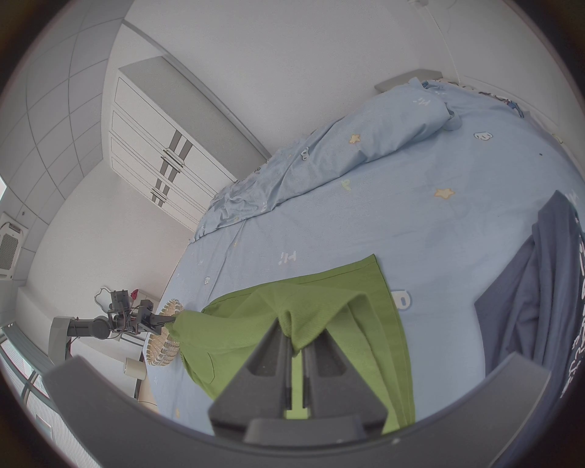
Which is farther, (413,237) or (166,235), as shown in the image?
(166,235)

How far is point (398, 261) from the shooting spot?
200 mm

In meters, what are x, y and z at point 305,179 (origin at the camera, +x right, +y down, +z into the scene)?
(0.043, -0.169, 0.466)

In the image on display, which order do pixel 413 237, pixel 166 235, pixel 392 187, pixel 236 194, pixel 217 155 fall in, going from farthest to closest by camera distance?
pixel 166 235
pixel 217 155
pixel 236 194
pixel 392 187
pixel 413 237

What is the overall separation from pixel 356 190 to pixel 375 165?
93 mm

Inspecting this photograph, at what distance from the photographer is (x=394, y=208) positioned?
25.1 centimetres

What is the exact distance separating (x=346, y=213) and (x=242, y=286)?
12.39 inches

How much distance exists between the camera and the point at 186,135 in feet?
3.084

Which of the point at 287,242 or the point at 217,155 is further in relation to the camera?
the point at 217,155

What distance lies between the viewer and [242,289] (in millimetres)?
385

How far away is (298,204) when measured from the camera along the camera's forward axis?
0.460 m

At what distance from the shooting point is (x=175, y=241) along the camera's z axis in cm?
248.5

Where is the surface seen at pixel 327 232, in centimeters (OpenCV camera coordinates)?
(7.4, -0.4, 32.4)

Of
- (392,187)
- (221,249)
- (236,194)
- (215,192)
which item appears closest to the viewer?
(392,187)

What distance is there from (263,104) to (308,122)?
42.8cm

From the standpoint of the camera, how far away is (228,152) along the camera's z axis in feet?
3.951

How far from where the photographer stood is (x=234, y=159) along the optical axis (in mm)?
1244

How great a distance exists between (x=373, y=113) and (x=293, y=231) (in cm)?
42.0

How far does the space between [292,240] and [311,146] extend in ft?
1.146

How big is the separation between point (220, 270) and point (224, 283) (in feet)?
0.279

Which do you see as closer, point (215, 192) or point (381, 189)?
point (381, 189)

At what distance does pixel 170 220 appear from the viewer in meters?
2.340

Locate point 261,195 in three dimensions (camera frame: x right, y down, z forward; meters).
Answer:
(-0.116, -0.151, 0.590)
